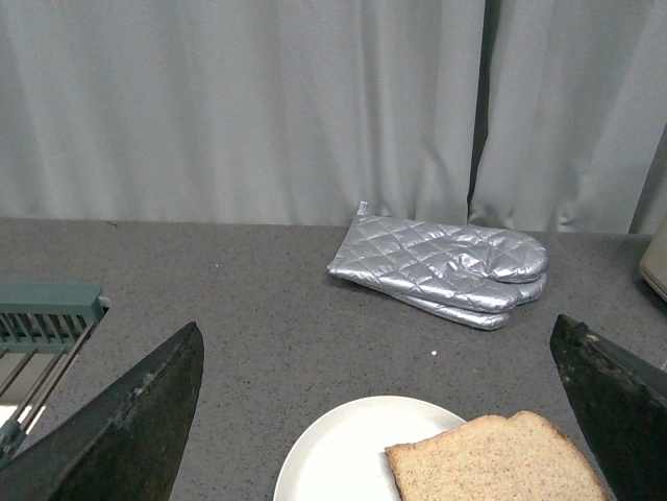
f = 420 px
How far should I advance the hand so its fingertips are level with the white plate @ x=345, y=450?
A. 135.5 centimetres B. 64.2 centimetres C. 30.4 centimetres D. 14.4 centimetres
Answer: D.
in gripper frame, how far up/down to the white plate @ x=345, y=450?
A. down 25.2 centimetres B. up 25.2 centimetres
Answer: A.
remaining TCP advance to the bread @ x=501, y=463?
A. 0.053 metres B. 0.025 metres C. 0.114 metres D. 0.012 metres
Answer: C.
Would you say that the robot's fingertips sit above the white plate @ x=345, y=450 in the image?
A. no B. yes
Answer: B.
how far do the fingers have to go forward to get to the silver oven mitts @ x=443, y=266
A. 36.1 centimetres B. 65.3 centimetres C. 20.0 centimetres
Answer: A.
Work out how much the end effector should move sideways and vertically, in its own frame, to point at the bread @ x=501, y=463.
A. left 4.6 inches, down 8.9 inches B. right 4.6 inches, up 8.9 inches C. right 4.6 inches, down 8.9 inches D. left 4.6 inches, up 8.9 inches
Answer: C.
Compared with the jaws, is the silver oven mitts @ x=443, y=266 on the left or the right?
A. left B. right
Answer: B.
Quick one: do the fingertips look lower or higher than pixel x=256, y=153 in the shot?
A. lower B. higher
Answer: A.
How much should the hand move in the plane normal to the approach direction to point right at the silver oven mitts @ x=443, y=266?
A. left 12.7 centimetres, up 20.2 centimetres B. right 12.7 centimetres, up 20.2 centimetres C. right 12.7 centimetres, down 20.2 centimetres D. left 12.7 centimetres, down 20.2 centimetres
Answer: C.
